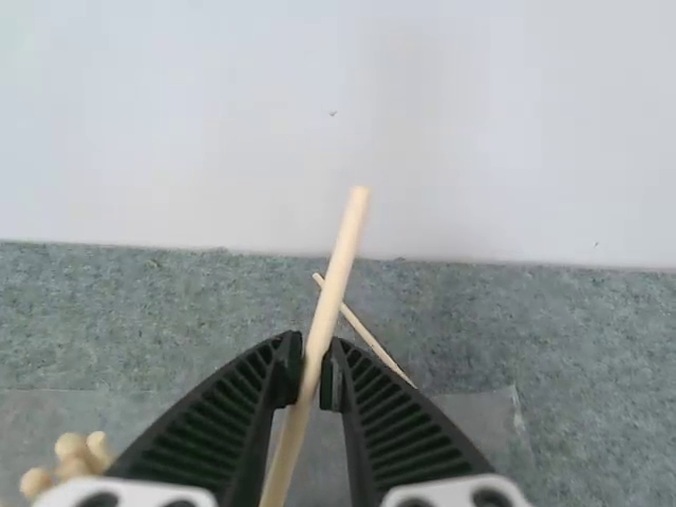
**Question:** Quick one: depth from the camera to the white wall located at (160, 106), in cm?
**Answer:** about 28.4cm

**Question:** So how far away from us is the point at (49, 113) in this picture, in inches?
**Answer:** about 11.4in

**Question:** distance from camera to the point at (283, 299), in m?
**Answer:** about 0.348m

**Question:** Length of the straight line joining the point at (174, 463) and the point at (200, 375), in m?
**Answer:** about 0.241m

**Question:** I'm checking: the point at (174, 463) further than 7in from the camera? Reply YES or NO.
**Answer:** NO

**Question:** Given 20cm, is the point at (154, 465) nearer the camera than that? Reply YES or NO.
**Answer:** YES

